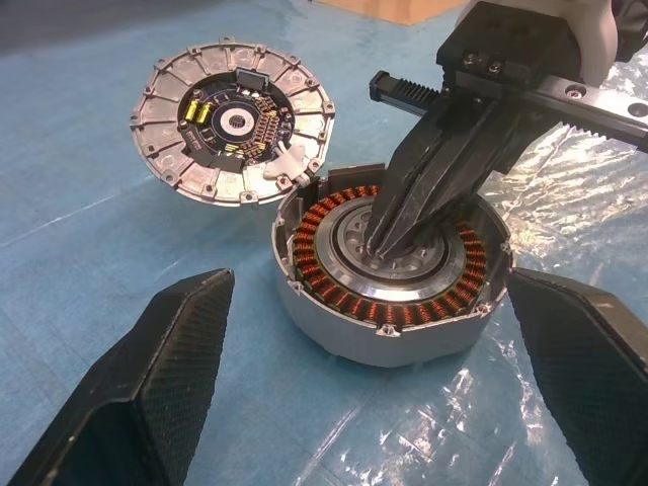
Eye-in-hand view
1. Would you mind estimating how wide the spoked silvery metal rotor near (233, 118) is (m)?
Roughly 0.085 m
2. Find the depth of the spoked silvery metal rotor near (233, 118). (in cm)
Roughly 18.4 cm
